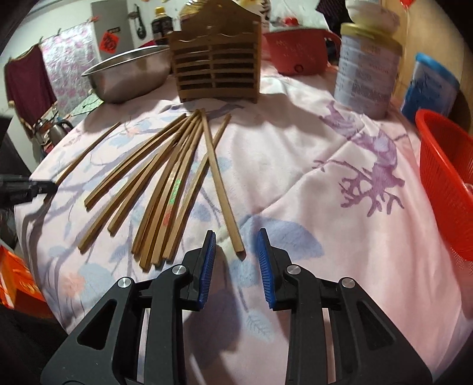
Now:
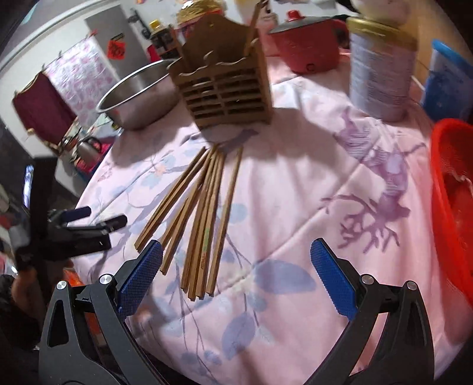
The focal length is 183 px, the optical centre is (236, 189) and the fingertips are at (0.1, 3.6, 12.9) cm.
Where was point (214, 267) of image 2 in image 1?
[179, 224]
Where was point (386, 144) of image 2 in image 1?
[370, 131]
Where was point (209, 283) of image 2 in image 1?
[170, 244]
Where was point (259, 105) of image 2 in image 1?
[249, 80]
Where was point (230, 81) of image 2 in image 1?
[226, 53]
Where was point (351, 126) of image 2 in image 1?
[337, 114]
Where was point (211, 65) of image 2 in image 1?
[212, 35]
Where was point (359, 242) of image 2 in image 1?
[361, 205]
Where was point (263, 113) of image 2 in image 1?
[251, 91]
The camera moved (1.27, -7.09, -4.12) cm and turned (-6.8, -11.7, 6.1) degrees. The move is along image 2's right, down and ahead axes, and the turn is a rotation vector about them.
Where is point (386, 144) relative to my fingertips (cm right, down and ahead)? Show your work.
Same point in image 1: (370, 131)
Lens distortion: too large to triangulate
Depth by eye ≈ 20.1 cm
Right of the camera ≈ 22.7 cm
Down from the camera ≈ -6.8 cm
Offset = (right, down, depth) - fingertips = (22.7, -6.8, 20.1) - (0.1, 3.6, 12.9) = (22.6, -10.4, 7.2) cm
Between the fingers? no
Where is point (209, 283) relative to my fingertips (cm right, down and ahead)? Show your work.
Same point in image 1: (170, 244)
Lens distortion: too large to triangulate
Depth by eye ≈ 17.5 cm
Right of the camera ≈ -2.9 cm
Down from the camera ≈ 10.1 cm
Offset = (right, down, depth) - fingertips = (-2.9, 10.1, 17.5) - (0.1, 3.6, 12.9) = (-3.0, 6.5, 4.6) cm
Between the fingers? no
